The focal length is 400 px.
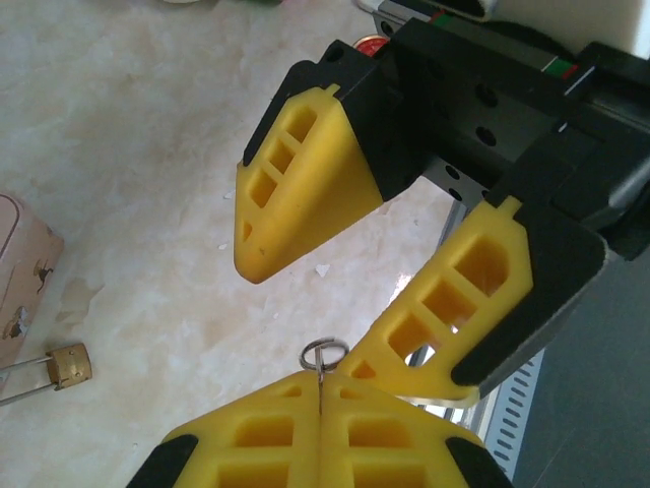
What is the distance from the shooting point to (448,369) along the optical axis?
8.6 centimetres

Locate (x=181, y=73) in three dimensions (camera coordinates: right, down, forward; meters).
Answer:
(-0.141, -0.178, 0.408)

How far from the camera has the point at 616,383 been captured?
0.44 meters

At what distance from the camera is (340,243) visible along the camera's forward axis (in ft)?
1.32

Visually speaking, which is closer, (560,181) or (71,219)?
(560,181)

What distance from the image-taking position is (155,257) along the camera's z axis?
0.36m

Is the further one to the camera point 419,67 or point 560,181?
point 419,67

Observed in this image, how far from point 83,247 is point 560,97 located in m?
0.36

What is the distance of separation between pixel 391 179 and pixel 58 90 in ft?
1.21

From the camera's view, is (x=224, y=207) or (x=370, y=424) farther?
(x=224, y=207)

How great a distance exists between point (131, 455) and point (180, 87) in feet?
1.11

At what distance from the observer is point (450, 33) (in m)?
0.10

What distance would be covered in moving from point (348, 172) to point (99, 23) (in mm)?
405

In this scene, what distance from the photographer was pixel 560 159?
81 mm

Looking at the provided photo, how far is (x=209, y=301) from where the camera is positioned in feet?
1.17

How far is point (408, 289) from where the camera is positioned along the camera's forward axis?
9.3 centimetres

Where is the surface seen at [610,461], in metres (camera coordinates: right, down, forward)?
(0.306, 0.223, 0.414)
